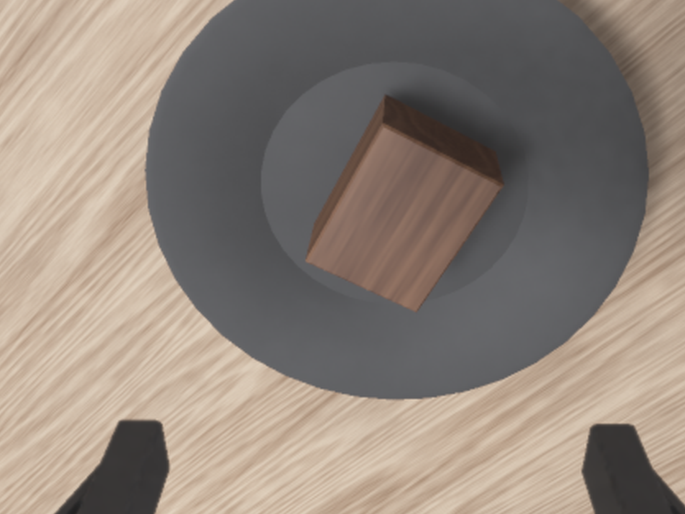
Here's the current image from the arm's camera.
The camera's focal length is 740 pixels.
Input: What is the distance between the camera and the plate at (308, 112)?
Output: I'd say 23.8 centimetres.
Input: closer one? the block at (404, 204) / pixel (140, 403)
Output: Going with the block at (404, 204).
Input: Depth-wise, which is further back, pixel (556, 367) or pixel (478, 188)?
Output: It would be pixel (556, 367).
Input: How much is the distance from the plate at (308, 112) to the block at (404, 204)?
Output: Somewhere around 4.6 centimetres.
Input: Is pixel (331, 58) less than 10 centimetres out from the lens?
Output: no
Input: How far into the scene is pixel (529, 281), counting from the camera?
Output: I'd say 25.7 centimetres.
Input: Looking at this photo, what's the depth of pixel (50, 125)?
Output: The camera is 25.2 centimetres from pixel (50, 125).
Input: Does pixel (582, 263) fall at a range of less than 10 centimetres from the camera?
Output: no
